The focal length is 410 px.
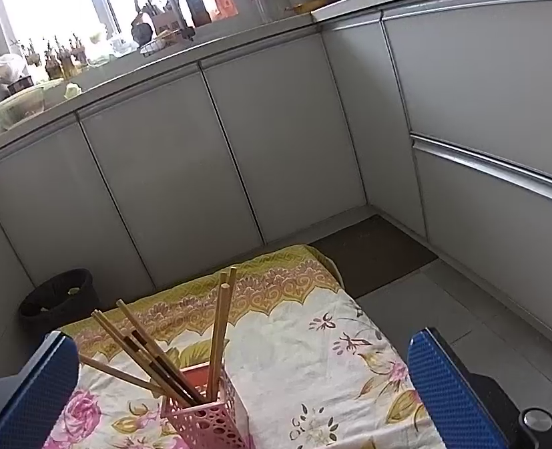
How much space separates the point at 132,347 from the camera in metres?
0.436

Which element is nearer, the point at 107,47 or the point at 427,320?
the point at 427,320

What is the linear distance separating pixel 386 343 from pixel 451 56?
549 mm

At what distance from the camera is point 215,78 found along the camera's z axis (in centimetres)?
119.0

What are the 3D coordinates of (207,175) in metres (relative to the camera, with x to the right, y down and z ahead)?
(-0.215, -0.155, 1.288)

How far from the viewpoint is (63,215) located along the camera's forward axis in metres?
1.195

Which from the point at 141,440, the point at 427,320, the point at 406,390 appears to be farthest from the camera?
the point at 427,320

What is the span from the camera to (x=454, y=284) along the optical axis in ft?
3.509

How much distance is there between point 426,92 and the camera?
0.852m

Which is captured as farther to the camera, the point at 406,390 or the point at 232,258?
the point at 232,258

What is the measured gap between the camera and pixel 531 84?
544mm

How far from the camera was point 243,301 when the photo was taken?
0.751 meters

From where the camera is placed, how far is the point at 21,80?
146.7cm

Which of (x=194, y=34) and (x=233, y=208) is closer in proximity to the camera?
(x=233, y=208)

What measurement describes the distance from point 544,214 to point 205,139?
0.967 m

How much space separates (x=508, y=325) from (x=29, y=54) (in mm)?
2006

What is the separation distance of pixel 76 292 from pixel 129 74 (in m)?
0.651

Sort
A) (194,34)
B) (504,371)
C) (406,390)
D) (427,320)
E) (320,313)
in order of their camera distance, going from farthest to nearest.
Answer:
(194,34), (427,320), (504,371), (320,313), (406,390)

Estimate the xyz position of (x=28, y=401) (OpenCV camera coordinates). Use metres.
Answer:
(-0.053, 0.039, 0.072)

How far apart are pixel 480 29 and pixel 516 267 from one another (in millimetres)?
482

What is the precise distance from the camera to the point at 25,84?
1.478 metres

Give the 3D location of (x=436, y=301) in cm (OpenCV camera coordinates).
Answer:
(43.4, 20.4, 103.8)

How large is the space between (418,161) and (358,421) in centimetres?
74.6
